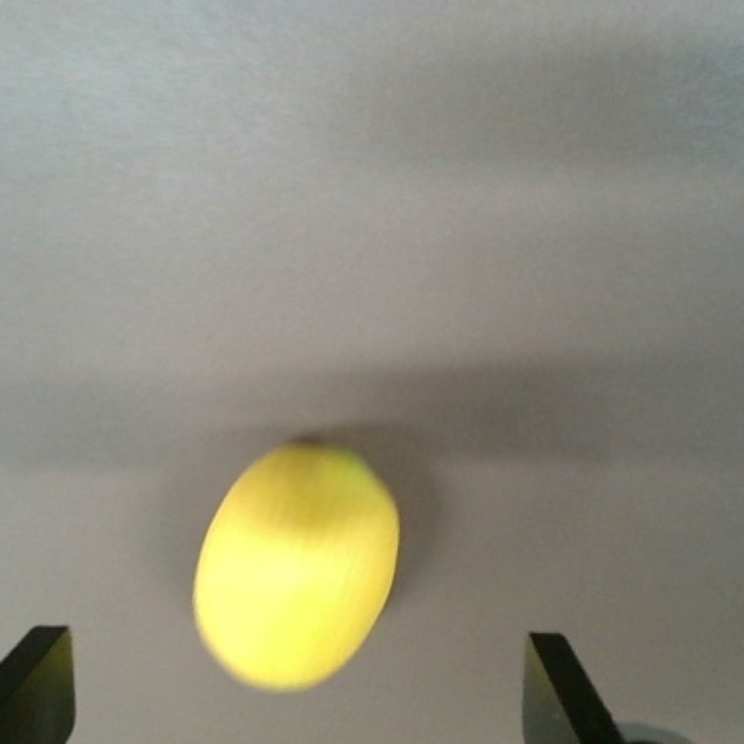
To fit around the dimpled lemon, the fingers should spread 2.3 inches.
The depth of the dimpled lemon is 9.0 inches.
